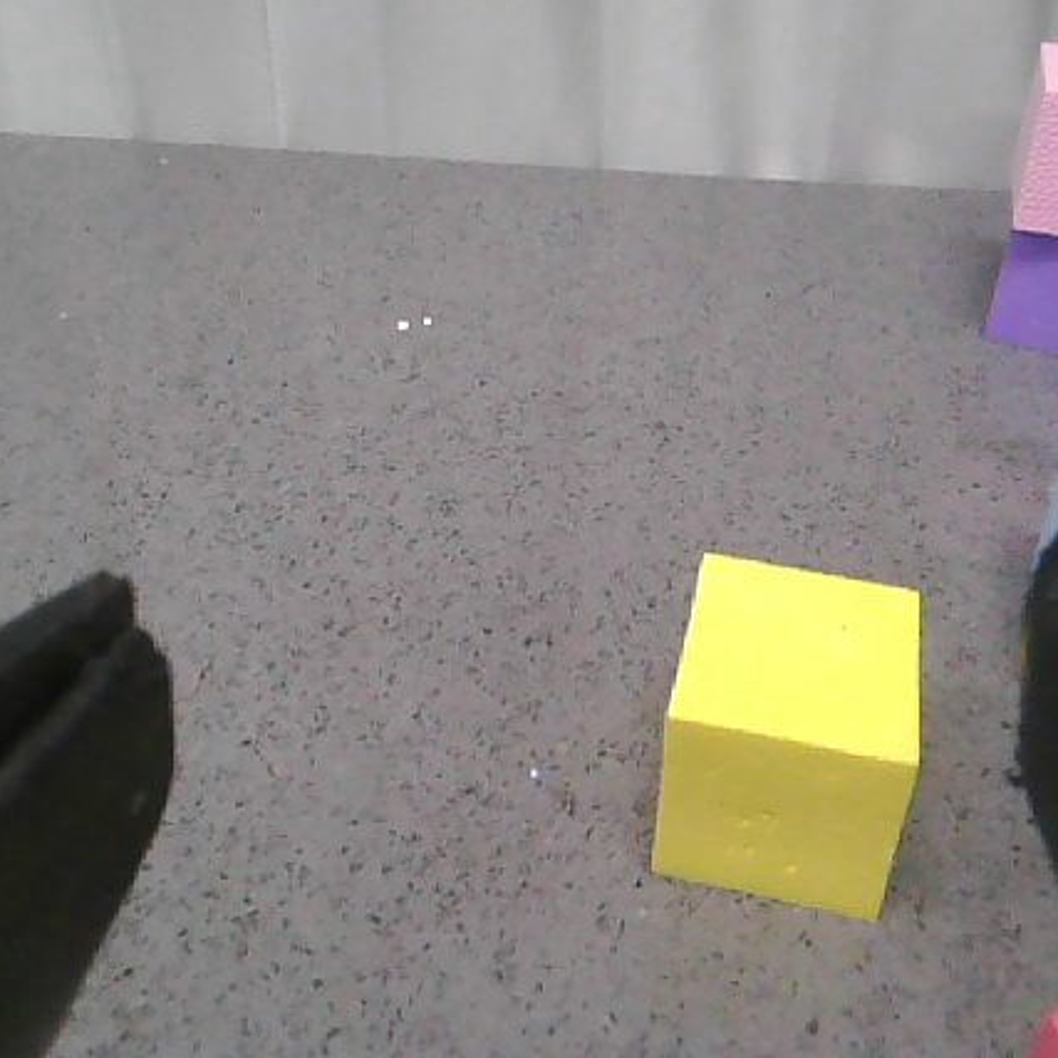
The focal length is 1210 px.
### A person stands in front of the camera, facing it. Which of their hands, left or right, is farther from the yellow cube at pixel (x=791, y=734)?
right

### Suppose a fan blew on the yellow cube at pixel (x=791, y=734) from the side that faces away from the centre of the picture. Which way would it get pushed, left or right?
left

